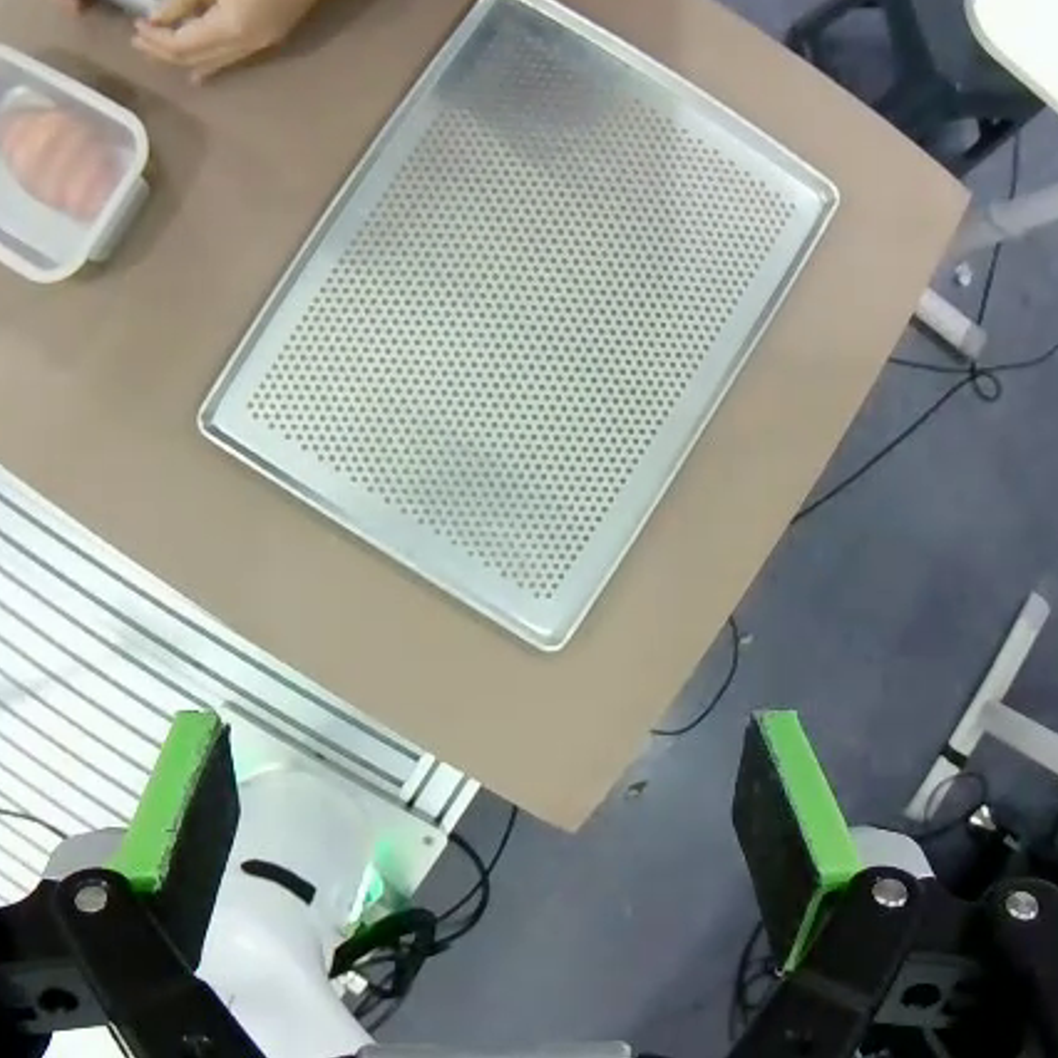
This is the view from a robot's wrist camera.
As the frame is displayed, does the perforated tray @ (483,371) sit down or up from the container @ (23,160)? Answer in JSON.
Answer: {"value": "down"}
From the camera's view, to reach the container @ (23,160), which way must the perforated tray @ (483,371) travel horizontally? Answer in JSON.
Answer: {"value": "left"}
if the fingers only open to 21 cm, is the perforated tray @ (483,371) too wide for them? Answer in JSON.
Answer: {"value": true}
